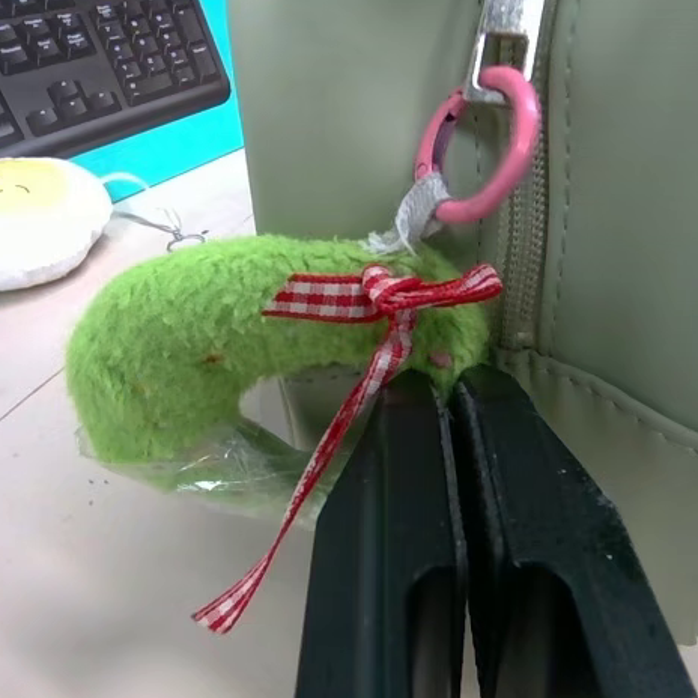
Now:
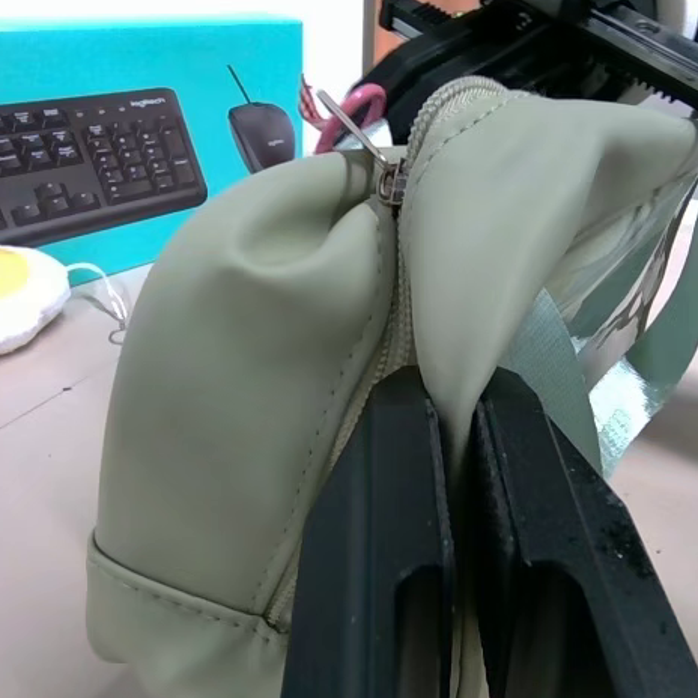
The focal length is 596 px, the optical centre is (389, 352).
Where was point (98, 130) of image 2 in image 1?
[107, 11]
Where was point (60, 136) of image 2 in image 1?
[67, 19]
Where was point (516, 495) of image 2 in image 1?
on the gripper
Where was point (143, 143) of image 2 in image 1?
[157, 27]
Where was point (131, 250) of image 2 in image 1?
[166, 157]
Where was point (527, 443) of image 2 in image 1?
on the gripper
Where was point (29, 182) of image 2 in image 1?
[40, 81]
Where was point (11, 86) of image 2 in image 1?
out of view
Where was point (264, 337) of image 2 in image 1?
out of view
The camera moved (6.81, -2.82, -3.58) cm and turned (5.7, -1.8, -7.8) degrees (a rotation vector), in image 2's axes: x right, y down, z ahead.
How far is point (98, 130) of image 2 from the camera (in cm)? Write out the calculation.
Match in image 1: (107, 11)
Lens distortion: too large to triangulate
Depth: about 37.7 cm
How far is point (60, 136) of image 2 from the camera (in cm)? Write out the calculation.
Match in image 1: (67, 19)
Lens distortion: too large to triangulate
Depth: about 36.1 cm
